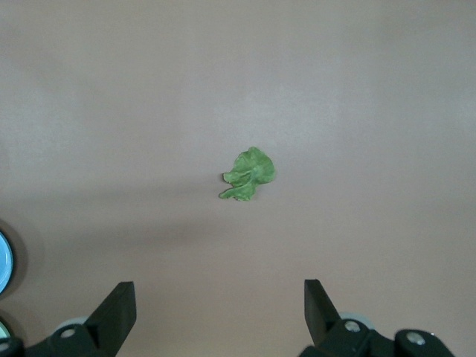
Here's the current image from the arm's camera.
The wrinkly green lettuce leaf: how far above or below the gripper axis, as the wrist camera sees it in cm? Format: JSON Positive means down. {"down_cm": -2.8}
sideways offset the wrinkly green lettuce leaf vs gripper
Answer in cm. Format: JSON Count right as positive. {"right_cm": 4.4}
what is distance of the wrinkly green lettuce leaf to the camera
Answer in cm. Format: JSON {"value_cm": 59.5}
